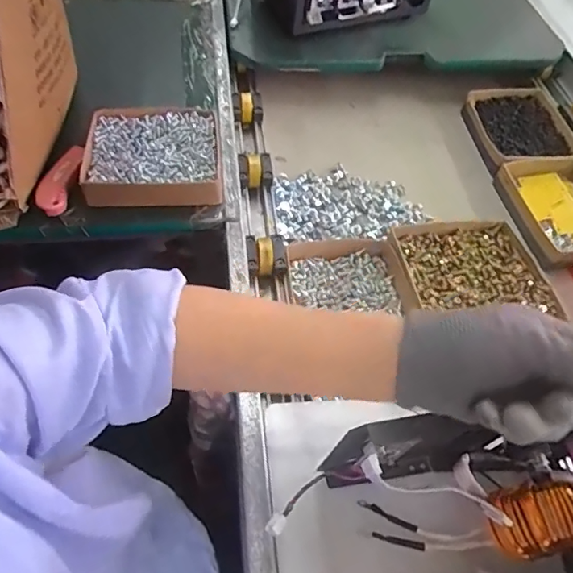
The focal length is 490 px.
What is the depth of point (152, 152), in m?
0.614
